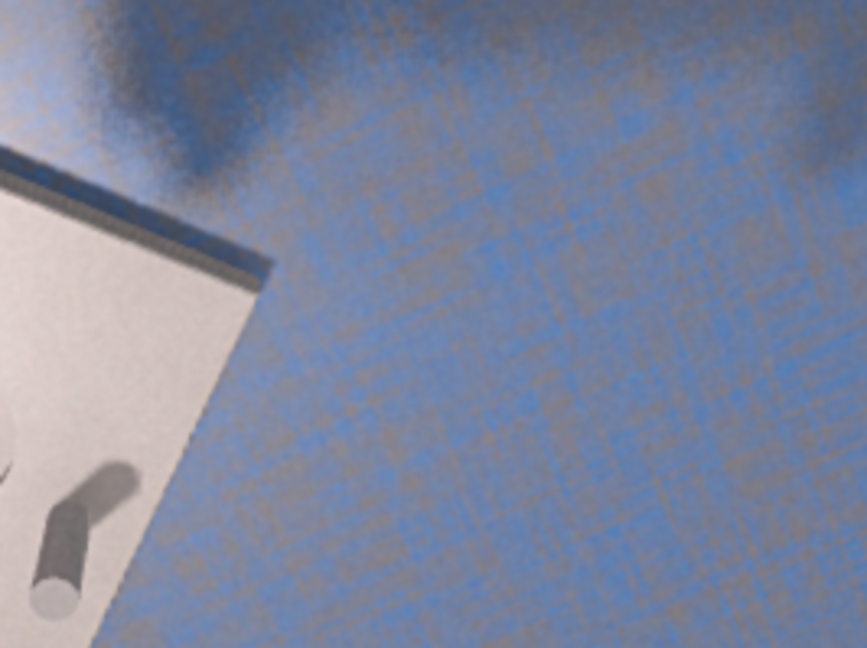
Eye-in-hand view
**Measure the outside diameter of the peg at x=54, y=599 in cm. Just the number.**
0.8

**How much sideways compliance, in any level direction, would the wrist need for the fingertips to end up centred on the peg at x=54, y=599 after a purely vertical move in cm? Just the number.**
4.3

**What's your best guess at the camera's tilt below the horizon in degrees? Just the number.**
67

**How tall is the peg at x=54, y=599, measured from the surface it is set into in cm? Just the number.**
2.5

